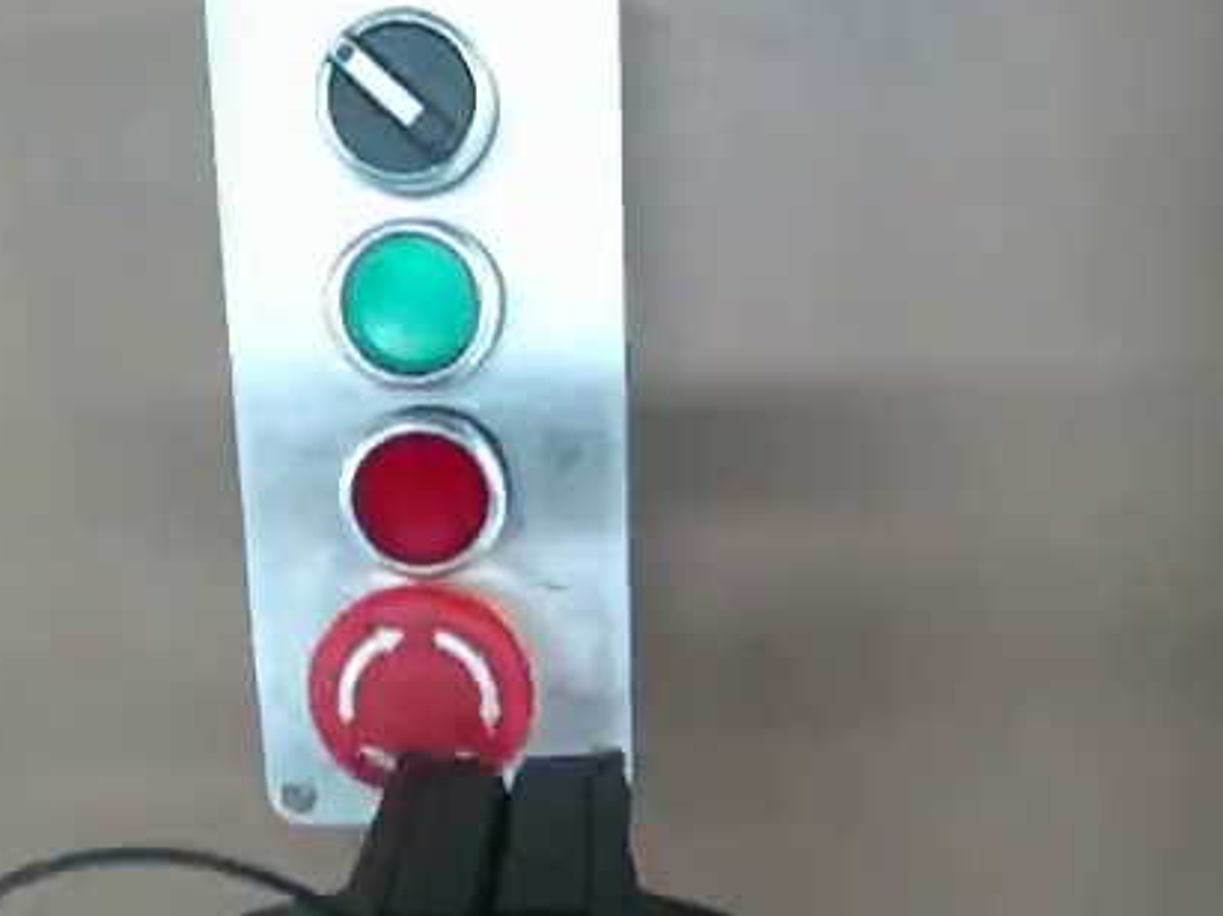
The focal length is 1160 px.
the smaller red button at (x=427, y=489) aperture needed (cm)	3
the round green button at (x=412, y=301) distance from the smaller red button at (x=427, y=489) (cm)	3
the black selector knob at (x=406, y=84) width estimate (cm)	3
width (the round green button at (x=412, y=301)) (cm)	2
